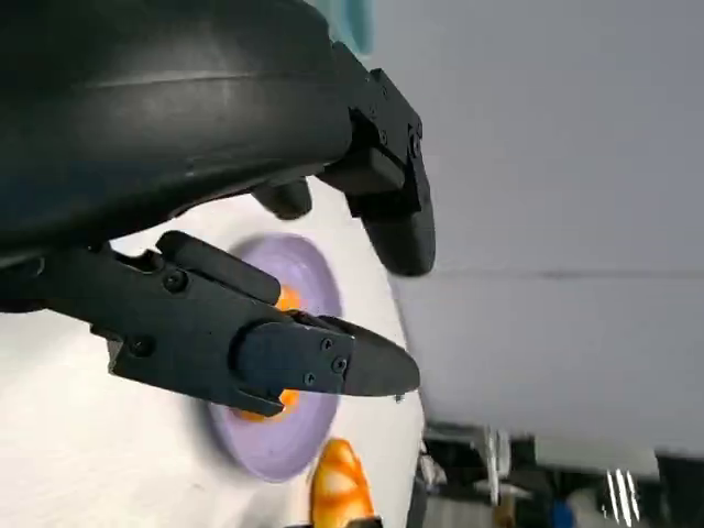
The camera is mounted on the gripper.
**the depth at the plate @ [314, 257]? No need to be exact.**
Somewhere near 15 in.

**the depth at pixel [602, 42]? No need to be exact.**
Somewhere near 15 in.

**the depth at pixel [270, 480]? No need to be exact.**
Somewhere near 12 in.

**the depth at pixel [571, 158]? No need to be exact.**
Somewhere near 18 in.

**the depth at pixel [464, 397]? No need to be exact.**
Somewhere near 30 in.

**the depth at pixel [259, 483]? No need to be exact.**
Somewhere near 13 in.

